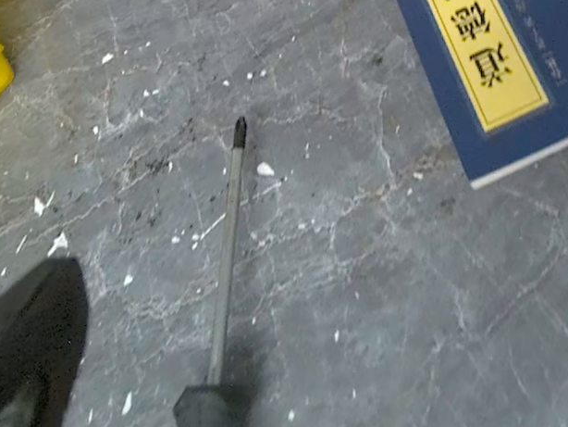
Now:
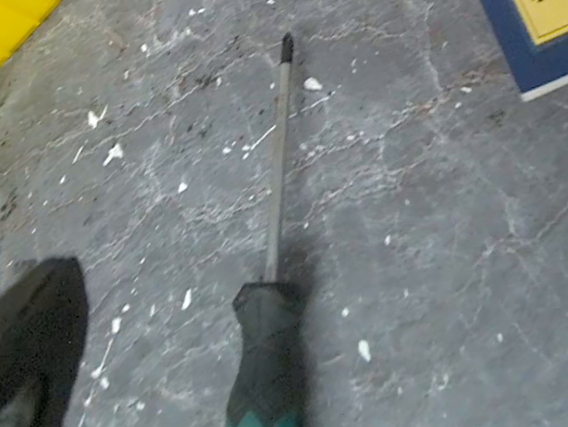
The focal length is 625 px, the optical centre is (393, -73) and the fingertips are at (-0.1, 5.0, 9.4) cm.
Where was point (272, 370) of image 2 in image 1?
out of view
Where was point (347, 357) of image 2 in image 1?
out of view
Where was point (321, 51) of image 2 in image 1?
[275, 135]
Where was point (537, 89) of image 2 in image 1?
[487, 176]
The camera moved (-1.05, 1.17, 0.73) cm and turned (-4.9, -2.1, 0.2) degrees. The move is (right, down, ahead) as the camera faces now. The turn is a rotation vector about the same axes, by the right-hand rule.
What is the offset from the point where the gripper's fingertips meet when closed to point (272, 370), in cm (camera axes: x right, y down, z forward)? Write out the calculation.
Match in image 1: out of view, so can't triangulate
Depth by eye ≈ 24.3 cm
Right of the camera ≈ -4.7 cm
Down from the camera ≈ 16.1 cm
Offset = (right, down, depth) − fingertips = (-4.7, 16.1, 24.3) − (-0.1, 5.0, 9.4) = (-4.6, 11.1, 14.9) cm
Is that point where the fingertips would close? no
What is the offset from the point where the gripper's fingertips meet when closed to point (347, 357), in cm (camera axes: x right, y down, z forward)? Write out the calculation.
Match in image 1: out of view, so can't triangulate
Depth by eye ≈ 24.7 cm
Right of the camera ≈ -1.8 cm
Down from the camera ≈ 15.9 cm
Offset = (right, down, depth) − fingertips = (-1.8, 15.9, 24.7) − (-0.1, 5.0, 9.4) = (-1.7, 10.9, 15.3) cm
Is that point where the fingertips would close? no
